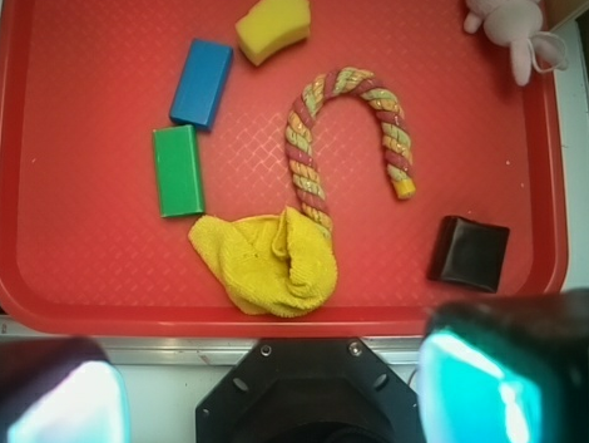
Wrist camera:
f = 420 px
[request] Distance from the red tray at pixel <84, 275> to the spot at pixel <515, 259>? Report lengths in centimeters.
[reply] That's roughly 30.2 centimeters.
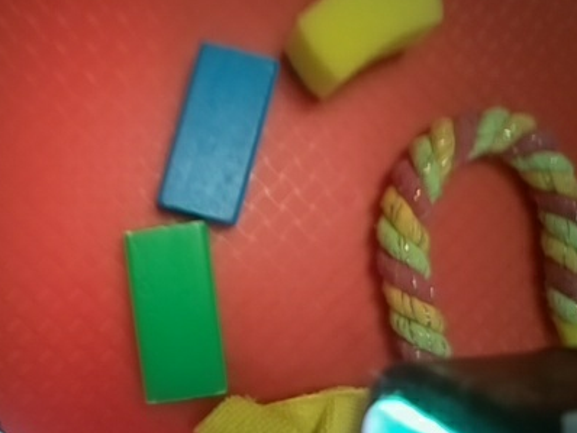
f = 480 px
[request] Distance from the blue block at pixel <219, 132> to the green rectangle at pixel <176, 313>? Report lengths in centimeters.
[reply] That's roughly 6.3 centimeters.
